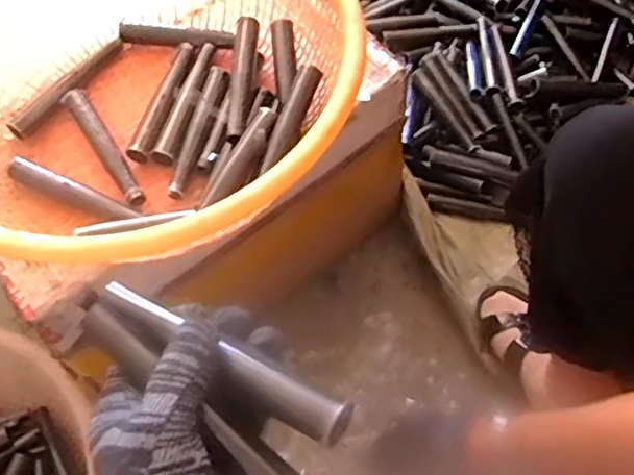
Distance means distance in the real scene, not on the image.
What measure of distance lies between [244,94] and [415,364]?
0.385m

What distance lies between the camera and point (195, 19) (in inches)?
29.16

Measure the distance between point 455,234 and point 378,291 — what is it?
14.4cm

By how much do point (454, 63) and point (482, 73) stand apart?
4.8 cm

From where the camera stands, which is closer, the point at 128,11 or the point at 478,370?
the point at 128,11

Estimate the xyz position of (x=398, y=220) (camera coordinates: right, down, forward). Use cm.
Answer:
(11.6, -2.4, 94.0)

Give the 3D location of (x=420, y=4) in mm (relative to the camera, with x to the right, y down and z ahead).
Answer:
(167, -374, 1065)

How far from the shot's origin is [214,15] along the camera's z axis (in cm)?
73.6

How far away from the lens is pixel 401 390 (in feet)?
2.599

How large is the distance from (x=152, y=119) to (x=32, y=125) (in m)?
0.123

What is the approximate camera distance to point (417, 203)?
90.4cm

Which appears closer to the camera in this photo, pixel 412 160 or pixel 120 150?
pixel 120 150

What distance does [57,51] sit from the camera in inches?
28.19

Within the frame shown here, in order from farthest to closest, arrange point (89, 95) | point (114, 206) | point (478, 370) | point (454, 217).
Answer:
point (454, 217)
point (478, 370)
point (89, 95)
point (114, 206)

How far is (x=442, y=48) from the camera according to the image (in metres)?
1.018

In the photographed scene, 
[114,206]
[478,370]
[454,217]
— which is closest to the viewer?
[114,206]

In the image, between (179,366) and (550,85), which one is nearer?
(179,366)

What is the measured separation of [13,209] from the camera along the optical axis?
24.47 inches

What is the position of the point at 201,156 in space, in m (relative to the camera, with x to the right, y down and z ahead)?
(-0.108, -0.076, 0.630)

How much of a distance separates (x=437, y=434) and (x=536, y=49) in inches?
24.33

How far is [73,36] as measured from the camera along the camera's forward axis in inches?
28.28

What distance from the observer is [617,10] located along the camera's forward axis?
103.3cm

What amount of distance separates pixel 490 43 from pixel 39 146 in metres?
0.665
